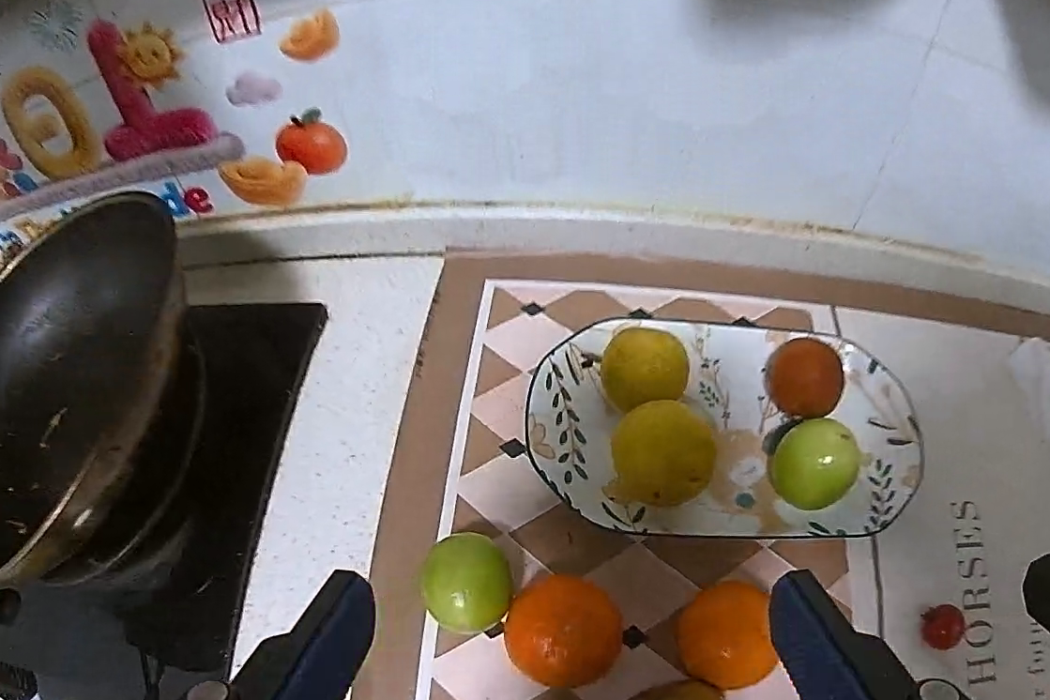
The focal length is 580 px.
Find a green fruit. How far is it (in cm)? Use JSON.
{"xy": [463, 582], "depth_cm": 28.7}
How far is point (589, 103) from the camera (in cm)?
34.9
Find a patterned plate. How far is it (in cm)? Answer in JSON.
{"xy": [567, 412], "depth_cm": 37.9}
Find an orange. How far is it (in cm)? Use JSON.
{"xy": [562, 632], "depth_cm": 27.7}
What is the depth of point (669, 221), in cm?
42.8
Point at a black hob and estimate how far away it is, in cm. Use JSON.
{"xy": [119, 641], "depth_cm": 29.7}
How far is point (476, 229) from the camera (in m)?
0.443
